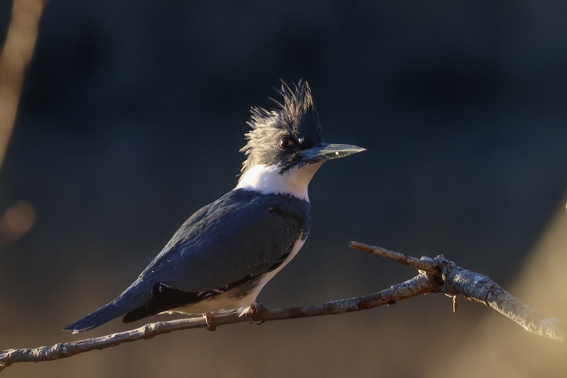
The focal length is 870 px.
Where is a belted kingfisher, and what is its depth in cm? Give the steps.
Location: (237, 223)
Edge pixels: (85, 330), (318, 121)
Size in pixels = sqrt((318 - 85)^2 + (330 - 121)^2) = 313 px
Real size: about 24.0 cm
Distance = focal length * real size / size in pixels = 870 * 24.0 / 313 = 66.7 cm
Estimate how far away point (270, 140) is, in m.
0.72
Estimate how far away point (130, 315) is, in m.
0.61
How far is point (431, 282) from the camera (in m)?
0.56
